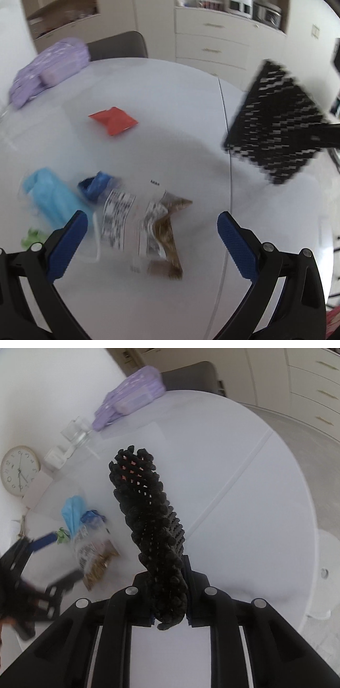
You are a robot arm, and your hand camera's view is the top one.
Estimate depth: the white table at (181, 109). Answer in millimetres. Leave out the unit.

291

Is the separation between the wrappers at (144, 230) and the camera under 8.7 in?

Yep

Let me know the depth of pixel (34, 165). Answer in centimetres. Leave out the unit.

21.8

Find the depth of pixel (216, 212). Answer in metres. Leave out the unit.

0.191

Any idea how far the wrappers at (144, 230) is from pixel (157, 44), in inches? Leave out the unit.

72.5

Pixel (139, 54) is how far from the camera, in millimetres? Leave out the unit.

465

